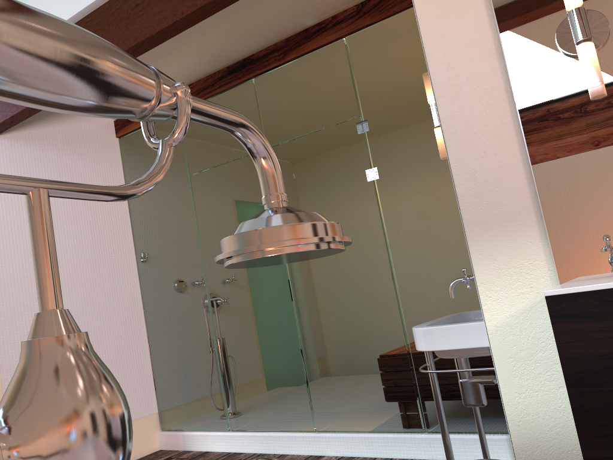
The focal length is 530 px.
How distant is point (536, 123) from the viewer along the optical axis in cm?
152

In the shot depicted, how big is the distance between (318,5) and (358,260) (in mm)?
1469

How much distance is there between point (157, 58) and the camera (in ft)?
10.9

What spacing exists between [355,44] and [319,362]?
186 cm

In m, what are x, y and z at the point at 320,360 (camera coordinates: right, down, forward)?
(0.08, 0.65, 3.15)

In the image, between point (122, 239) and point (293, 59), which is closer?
point (293, 59)

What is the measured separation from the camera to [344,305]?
3052 millimetres

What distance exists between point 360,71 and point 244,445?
8.00 ft

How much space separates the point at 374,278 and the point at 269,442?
50.5 inches

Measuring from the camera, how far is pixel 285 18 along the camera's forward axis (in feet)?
10.2

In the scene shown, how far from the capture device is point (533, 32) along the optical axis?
60.5 inches

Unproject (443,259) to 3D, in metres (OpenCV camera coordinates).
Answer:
(0.71, 0.04, 2.73)

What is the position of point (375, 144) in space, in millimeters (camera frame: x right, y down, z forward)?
(382, -594, 2956)

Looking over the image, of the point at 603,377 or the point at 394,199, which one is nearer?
the point at 603,377

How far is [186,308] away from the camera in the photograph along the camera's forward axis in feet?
12.3

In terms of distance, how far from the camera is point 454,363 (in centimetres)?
272

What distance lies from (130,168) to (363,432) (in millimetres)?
2571

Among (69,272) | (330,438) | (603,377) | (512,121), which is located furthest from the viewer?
(69,272)

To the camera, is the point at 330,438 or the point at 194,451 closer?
the point at 330,438

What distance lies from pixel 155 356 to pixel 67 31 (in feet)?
13.0

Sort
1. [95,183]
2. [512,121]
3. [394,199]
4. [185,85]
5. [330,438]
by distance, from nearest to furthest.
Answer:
[185,85] < [512,121] < [394,199] < [330,438] < [95,183]

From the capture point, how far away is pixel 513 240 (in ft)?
5.11

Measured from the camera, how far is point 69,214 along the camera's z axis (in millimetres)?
3631
